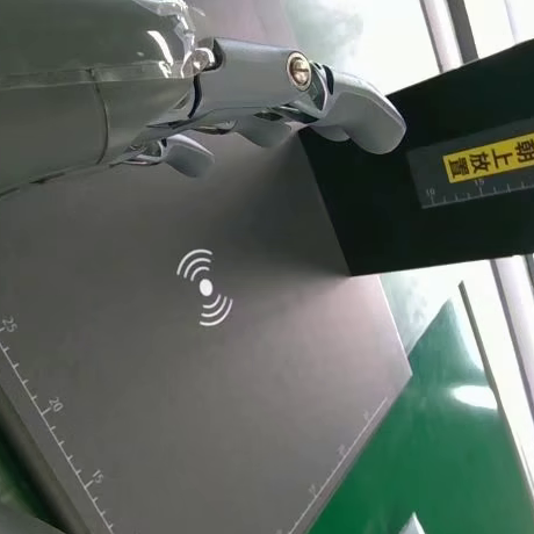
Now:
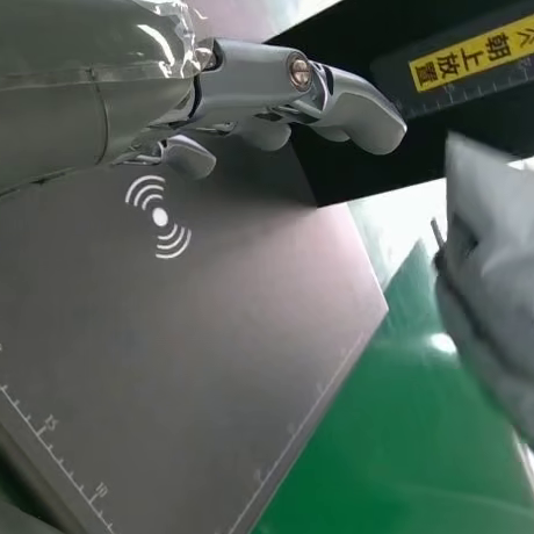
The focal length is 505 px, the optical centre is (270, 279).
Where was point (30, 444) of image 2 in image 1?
[79, 494]
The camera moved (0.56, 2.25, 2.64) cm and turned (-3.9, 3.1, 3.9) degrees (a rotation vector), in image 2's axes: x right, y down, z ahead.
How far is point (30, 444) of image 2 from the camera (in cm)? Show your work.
In image 1: (79, 494)
Lens distortion: small
Corrected for the turn = (79, 494) rotated by (3.9, -3.1, -3.9) degrees = (67, 472)
Parallax in x = 67 - 30 = 37 px
Pixels from centre = 67 - 270 = -203 px
Depth = (focal length * move right - pixels from centre * move ahead) / parallax = (505 * 0.56 - (-203) * 2.64) / 37 = (282.8 - (-535.92)) / 37 = 818.72 / 37 = 22.1 cm
